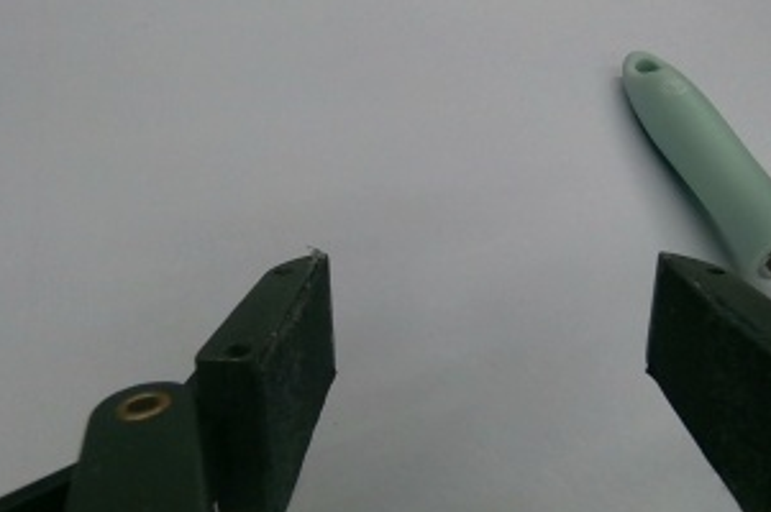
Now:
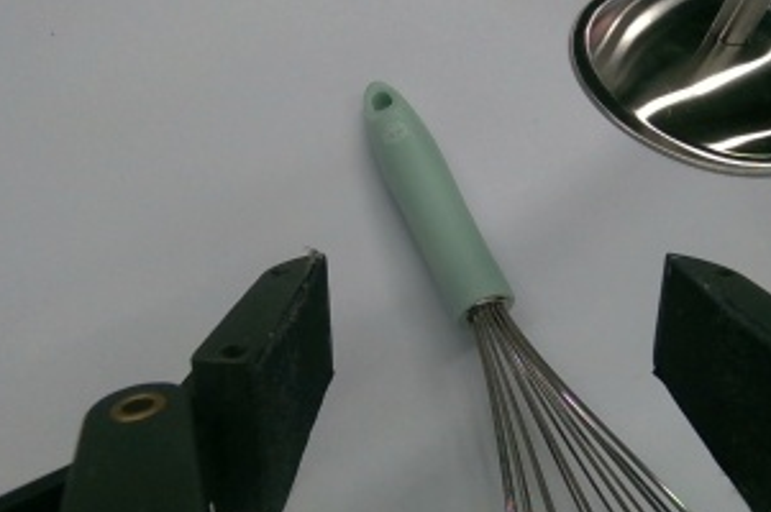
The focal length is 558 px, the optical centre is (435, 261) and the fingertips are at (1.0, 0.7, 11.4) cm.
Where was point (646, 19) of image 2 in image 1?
out of view
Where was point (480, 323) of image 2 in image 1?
out of view
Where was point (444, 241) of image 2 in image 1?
[735, 184]
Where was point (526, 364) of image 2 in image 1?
out of view
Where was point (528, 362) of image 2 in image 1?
out of view
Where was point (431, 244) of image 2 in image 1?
[717, 187]
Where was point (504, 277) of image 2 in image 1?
out of view
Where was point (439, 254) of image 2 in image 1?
[728, 196]
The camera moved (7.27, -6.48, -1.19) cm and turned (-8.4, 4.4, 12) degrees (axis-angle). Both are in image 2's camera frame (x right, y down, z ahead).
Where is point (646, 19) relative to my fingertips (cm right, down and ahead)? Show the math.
Same point in image 1: out of view, so can't triangulate
Depth by eye ≈ 29.5 cm
Right of the camera = (x - centre x) × depth / focal length = (646 - 435) × 29.5 / 558 = 11.2 cm
Down from the camera = (y - centre y) × depth / focal length = (19 - 261) × 29.5 / 558 = -12.8 cm
From the fingertips = (right, down, depth) - fingertips = (11.2, -12.8, 29.5) - (1.0, 0.7, 11.4) = (10.2, -13.5, 18.1) cm
Would the fingertips close on that exact spot? no
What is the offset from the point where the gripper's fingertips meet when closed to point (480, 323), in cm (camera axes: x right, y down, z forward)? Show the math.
Same point in image 1: out of view, so can't triangulate
Depth by eye ≈ 18.5 cm
Right of the camera = (x - centre x) × depth / focal length = (480 - 435) × 18.5 / 558 = 1.5 cm
Down from the camera = (y - centre y) × depth / focal length = (323 - 261) × 18.5 / 558 = 2.1 cm
From the fingertips = (right, down, depth) - fingertips = (1.5, 2.1, 18.5) - (1.0, 0.7, 11.4) = (0.5, 1.4, 7.1) cm
Would the fingertips close on that exact spot? no
